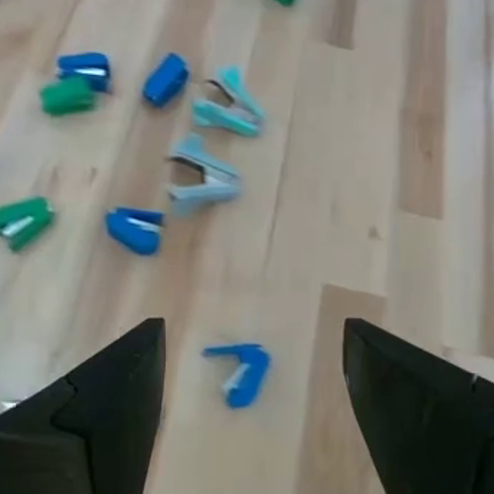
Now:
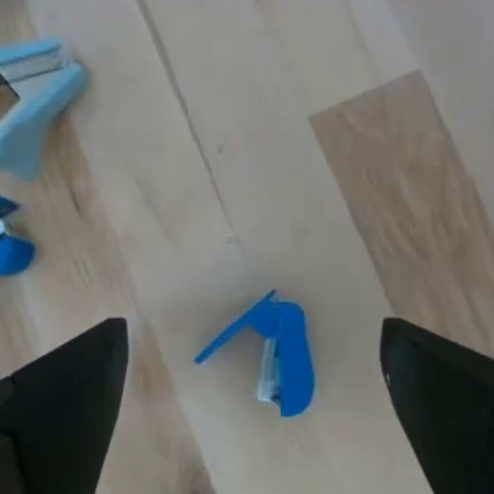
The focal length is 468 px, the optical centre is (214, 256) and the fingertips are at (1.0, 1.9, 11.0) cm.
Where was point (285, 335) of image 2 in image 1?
[255, 367]
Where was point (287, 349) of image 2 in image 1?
[253, 372]
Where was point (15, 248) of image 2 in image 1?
[151, 243]
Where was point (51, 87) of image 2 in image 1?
[222, 189]
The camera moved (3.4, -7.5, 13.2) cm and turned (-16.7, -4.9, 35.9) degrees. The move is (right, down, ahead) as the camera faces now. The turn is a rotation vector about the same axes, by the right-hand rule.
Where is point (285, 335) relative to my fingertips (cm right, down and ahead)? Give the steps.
Same point in image 1: (255, 367)
Lens distortion: small
With the camera's turn undone = (255, 367) rotated by (16.7, 4.9, -35.9) degrees = (308, 181)
Parallax in y = 181 − 335 = -154 px
Pixels from centre = 181 − 256 = -75 px
Depth = (focal length × move down − pixels from centre × move ahead) / parallax = (468 × (-7.5) − (-75) × 13.2) / (-154) = (-3510 − (-990)) / (-154) = -2520 / (-154) = 16.4 cm
Right of the camera = (x − centre x) × depth / focal length = (285 − 214) × 16.4 / 468 = 2.5 cm
Down from the camera = (y − centre y) × depth / focal length = (335 − 256) × 16.4 / 468 = 2.8 cm
From the fingertips = (right, down, depth) − fingertips = (2.5, 2.8, 16.4) − (1.0, 1.9, 11.0) = (1.5, 0.9, 5.4) cm
Between the fingers? no
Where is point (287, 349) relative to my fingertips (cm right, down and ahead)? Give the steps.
Same point in image 1: (253, 372)
Lens distortion: small
With the camera's turn undone = (253, 372) rotated by (16.7, 4.9, -35.9) degrees = (309, 186)
Parallax in y = 186 − 349 = -163 px
Pixels from centre = 186 − 256 = -70 px
Depth = (focal length × move down − pixels from centre × move ahead) / parallax = (468 × (-7.5) − (-70) × 13.2) / (-163) = (-3510 − (-924)) / (-163) = -2586 / (-163) = 15.9 cm
Right of the camera = (x − centre x) × depth / focal length = (287 − 214) × 15.9 / 468 = 2.5 cm
Down from the camera = (y − centre y) × depth / focal length = (349 − 256) × 15.9 / 468 = 3.2 cm
From the fingertips = (right, down, depth) − fingertips = (2.5, 3.2, 15.9) − (1.0, 1.9, 11.0) = (1.5, 1.3, 4.9) cm
Between the fingers? no
